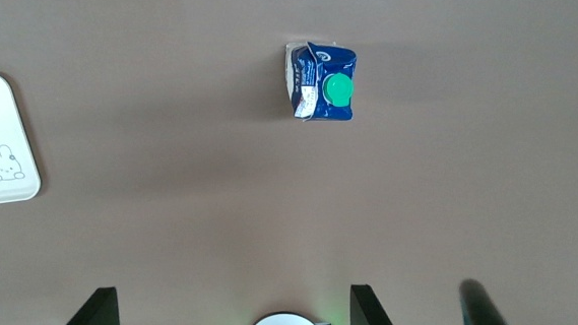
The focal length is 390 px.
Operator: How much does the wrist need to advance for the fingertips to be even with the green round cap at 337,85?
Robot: 0.267 m
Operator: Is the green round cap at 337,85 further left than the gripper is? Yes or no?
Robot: No
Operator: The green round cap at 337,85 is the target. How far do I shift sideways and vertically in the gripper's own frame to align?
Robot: Right by 0.096 m / up by 0.097 m
